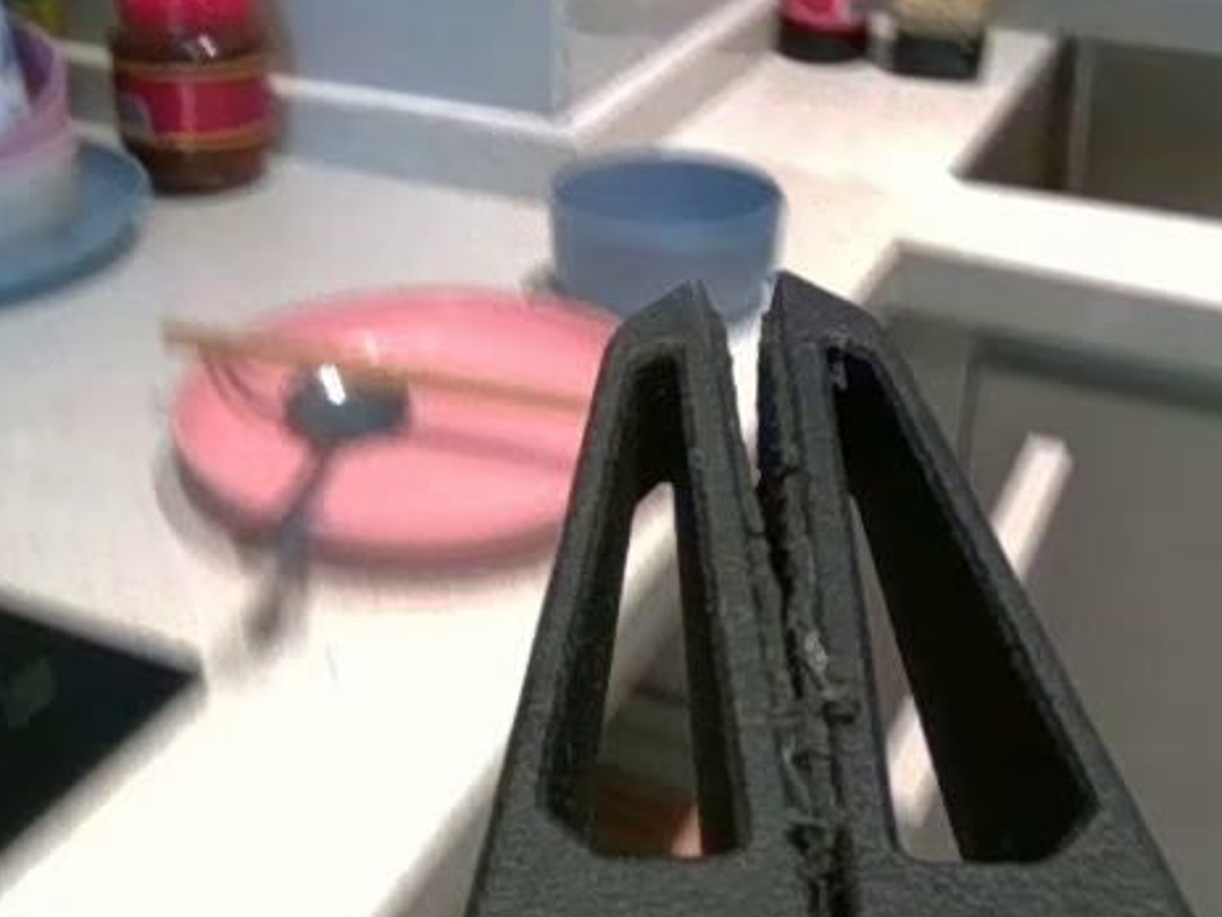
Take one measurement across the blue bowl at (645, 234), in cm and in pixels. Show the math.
True span ≈ 10.3 cm
Opposite edges: (552, 230), (778, 240)
Span in the image = √((778 - 552)² + (240 - 230)²) = 226 px
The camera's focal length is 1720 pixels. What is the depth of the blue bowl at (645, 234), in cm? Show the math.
Depth = focal length · true span / span in the image = 1720 · 10.3 / 226 = 78.4 cm
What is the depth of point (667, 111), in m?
1.020
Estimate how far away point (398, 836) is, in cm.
49.2
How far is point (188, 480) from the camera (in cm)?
66.4
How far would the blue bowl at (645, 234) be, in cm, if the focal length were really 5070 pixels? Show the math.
Depth = focal length · true span / span in the image = 5070 · 10.3 / 226 = 231.1 cm
